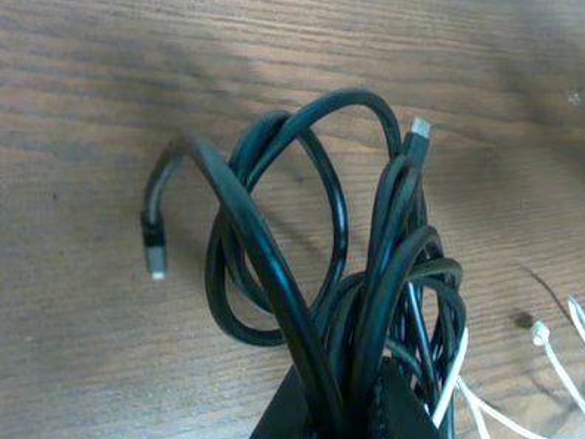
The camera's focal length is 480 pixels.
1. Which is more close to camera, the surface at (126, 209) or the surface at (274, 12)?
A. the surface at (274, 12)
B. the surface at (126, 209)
B
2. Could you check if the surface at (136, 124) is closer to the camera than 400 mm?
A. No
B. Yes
B
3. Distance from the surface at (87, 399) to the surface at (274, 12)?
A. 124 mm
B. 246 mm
B
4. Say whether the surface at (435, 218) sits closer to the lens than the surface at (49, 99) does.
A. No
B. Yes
A
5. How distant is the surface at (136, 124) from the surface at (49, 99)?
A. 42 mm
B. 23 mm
A
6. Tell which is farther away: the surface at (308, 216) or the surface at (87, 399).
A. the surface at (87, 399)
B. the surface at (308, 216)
B
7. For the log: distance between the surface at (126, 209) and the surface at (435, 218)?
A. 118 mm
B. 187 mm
B
